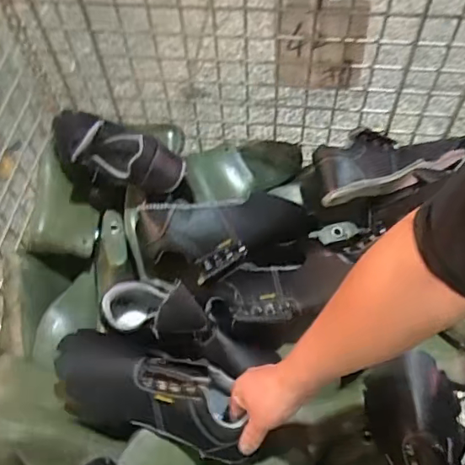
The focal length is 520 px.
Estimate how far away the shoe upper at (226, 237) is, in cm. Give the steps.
Opposite edges: (140, 243), (315, 227)
True span ≈ 28.3 cm
Apparent span = sqrt((315 - 140)^2 + (243 - 227)^2) = 176 px
Depth = focal length * true span / apparent span = 520 * 28.3 / 176 = 83.6 cm
